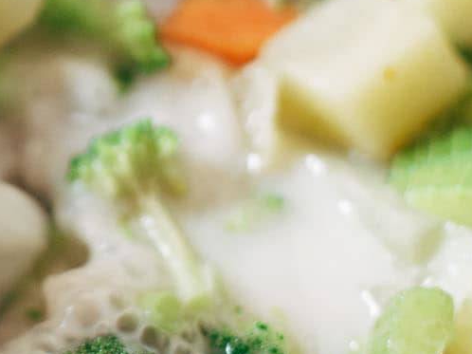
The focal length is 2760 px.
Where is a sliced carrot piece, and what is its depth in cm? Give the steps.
Pixel: (226, 17)
Edge pixels: (166, 19), (297, 15)
Size in the image = sqrt((297 - 166)^2 + (19 - 15)^2) = 131 px
Real size ≈ 1.8 cm
Distance = focal length * real size / size in the image = 2760 * 1.8 / 131 = 37.9 cm
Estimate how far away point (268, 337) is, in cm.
34.5
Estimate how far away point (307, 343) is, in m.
0.349
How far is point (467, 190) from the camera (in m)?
0.352
